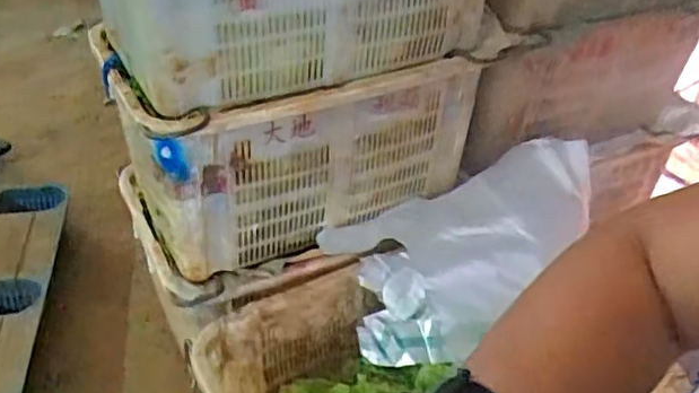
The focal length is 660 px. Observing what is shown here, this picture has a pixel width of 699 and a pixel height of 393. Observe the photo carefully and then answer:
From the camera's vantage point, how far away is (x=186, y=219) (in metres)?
1.055

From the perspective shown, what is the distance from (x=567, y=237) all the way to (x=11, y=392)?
1239 mm

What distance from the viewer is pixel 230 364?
45.39 inches

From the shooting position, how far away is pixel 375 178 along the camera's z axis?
1.226 meters

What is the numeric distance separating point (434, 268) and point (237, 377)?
1.309 ft

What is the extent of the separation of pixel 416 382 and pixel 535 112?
2.081ft

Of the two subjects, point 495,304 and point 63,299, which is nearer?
point 495,304

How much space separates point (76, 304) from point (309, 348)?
728mm

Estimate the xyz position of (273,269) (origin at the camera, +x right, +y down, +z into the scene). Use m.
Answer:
(-0.137, 0.131, 1.183)

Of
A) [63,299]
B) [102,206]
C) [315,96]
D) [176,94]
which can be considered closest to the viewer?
[176,94]

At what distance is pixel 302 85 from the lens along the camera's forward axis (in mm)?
1034

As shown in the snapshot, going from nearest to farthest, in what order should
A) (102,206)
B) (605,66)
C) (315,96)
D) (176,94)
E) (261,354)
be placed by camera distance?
(176,94), (315,96), (261,354), (605,66), (102,206)

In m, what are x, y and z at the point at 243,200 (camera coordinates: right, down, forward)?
(-0.178, 0.007, 1.088)

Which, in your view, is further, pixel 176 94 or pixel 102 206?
pixel 102 206

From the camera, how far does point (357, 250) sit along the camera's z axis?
48.30 inches

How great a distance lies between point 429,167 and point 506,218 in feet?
0.586

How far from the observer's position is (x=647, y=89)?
1.627m

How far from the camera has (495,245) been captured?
3.879 feet

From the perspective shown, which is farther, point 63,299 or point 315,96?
point 63,299

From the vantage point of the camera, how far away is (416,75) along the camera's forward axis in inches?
44.36

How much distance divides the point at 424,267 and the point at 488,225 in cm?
15.4

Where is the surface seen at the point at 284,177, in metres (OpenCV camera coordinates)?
(-0.112, -0.032, 1.111)

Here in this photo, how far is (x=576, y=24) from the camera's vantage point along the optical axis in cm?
131.3
